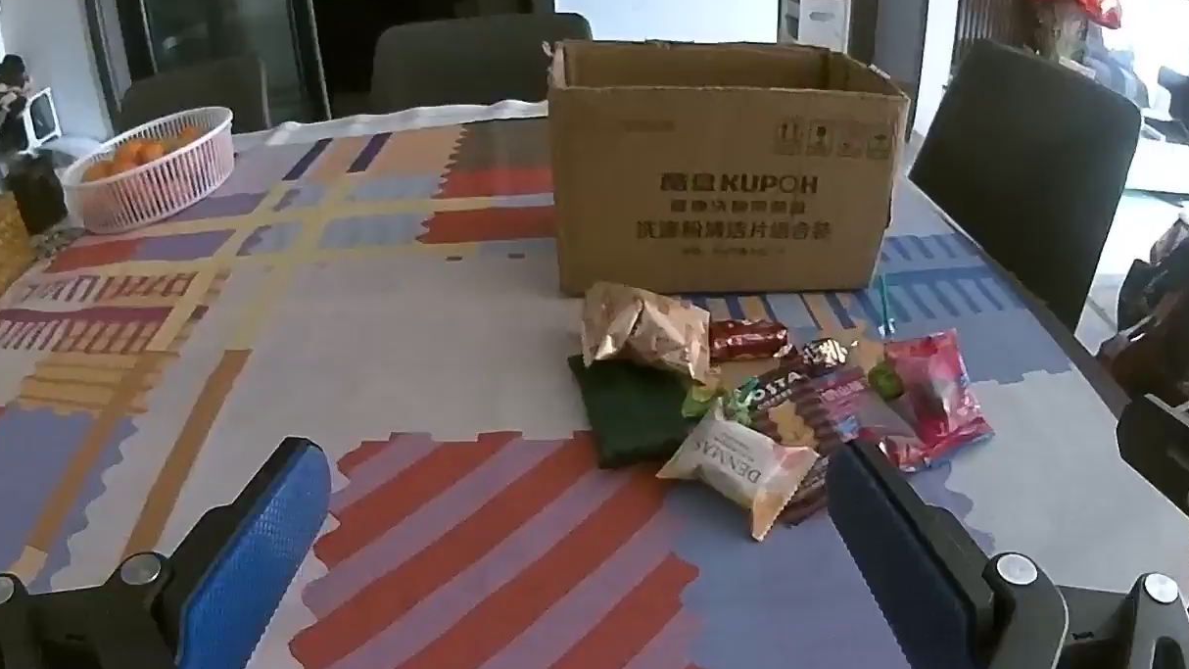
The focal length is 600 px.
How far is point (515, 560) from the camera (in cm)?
25.3
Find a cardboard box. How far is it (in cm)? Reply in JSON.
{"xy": [729, 165], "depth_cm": 36.3}
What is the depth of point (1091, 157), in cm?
58.2
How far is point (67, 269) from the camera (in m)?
0.50
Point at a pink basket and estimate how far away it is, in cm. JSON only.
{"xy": [130, 200], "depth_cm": 55.3}
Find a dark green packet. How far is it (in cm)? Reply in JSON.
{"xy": [631, 403], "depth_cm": 32.4}
